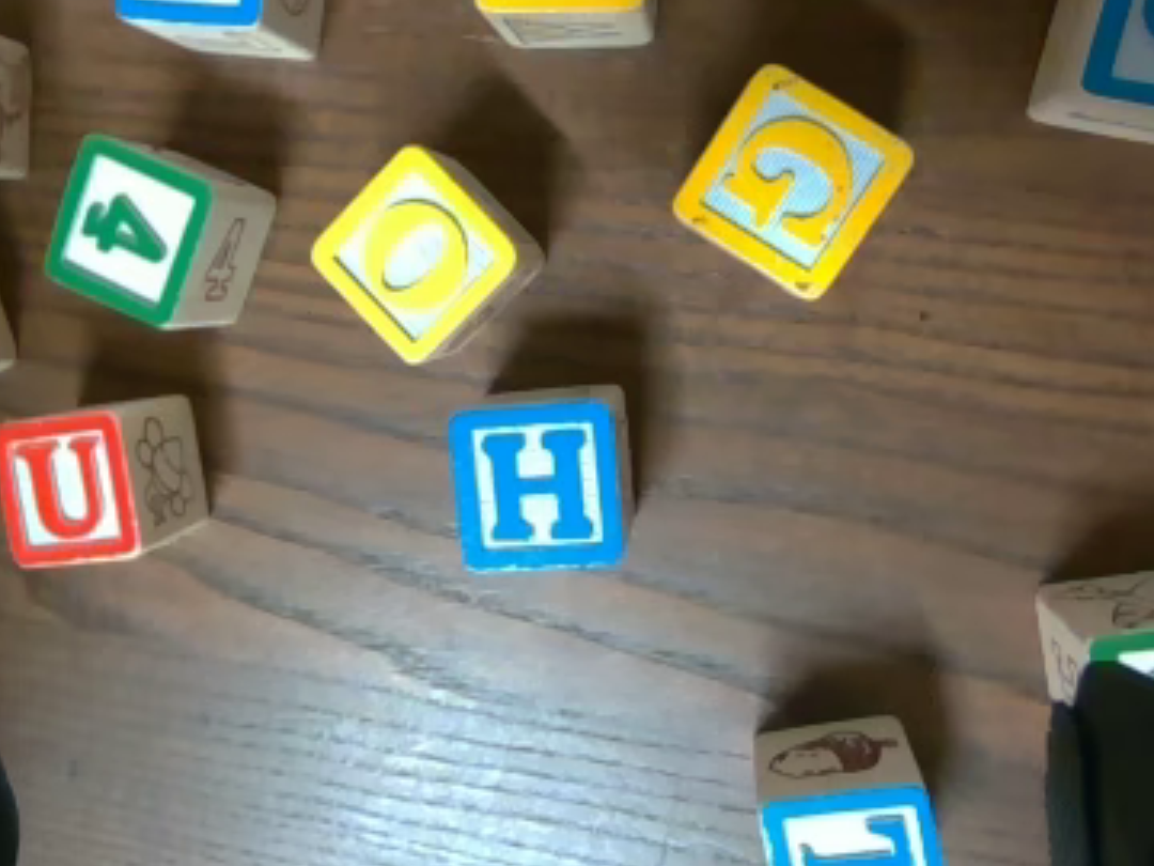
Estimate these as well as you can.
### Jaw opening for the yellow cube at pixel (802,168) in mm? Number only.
30

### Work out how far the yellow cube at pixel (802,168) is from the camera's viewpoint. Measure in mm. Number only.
175

